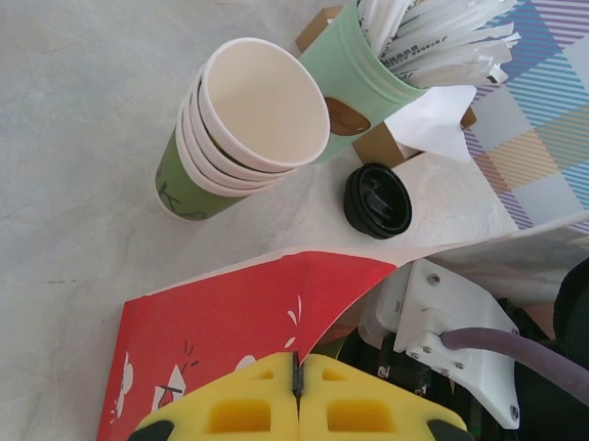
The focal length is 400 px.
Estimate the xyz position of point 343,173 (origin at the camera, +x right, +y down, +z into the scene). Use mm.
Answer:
(60, -57, 490)

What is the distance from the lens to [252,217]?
400mm

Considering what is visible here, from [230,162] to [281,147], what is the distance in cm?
6.2

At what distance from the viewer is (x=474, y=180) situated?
653 millimetres

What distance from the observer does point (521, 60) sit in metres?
0.622

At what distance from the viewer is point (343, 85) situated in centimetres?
35.6

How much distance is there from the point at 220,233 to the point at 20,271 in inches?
6.21

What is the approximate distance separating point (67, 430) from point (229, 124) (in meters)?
0.242

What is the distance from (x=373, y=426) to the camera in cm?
7.2

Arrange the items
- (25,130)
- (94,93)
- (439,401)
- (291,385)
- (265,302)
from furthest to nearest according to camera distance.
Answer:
(94,93)
(25,130)
(439,401)
(265,302)
(291,385)

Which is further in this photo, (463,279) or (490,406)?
(463,279)

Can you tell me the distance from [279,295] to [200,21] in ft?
1.327

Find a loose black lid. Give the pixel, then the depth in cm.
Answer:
[377,201], 47.8 cm

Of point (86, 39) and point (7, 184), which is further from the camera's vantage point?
point (86, 39)

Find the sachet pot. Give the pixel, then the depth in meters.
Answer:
[369, 76], 0.338 meters

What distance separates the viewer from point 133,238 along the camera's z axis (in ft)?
1.085

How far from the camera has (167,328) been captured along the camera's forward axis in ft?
0.649

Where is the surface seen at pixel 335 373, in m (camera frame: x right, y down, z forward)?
(0.008, 0.031, 0.080)

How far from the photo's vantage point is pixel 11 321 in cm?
27.0
